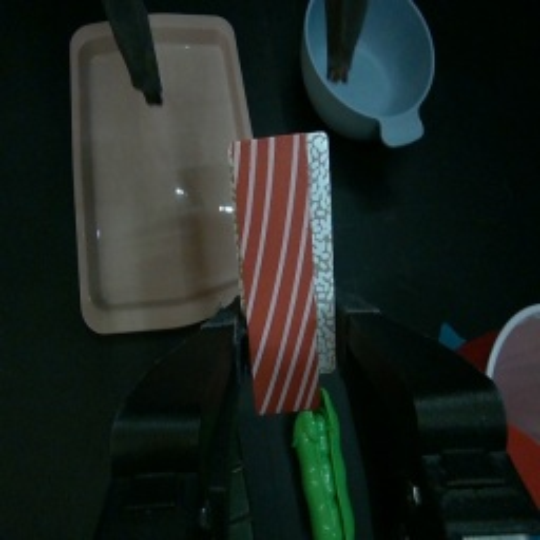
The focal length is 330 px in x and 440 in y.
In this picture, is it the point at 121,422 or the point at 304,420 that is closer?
the point at 121,422

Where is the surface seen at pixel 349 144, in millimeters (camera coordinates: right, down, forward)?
(75, -90, 319)

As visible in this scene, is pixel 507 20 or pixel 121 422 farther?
pixel 507 20

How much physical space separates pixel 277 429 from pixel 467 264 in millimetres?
209

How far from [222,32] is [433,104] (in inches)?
8.93

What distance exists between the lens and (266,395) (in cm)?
12.4

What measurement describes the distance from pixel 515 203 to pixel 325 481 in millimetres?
287

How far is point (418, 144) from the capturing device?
0.333 metres

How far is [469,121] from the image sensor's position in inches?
13.94

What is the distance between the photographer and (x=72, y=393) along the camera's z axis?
0.751 ft

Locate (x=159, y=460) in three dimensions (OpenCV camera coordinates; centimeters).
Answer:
(-2.4, 3.1, 7.0)

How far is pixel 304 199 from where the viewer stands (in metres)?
0.112

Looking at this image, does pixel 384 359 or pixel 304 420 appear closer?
pixel 384 359

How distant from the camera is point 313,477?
223mm

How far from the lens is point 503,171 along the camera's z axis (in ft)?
1.125

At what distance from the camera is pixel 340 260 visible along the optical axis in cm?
28.6

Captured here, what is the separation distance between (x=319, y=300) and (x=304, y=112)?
0.239m

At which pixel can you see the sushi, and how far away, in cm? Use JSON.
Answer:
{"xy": [281, 264], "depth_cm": 11.6}
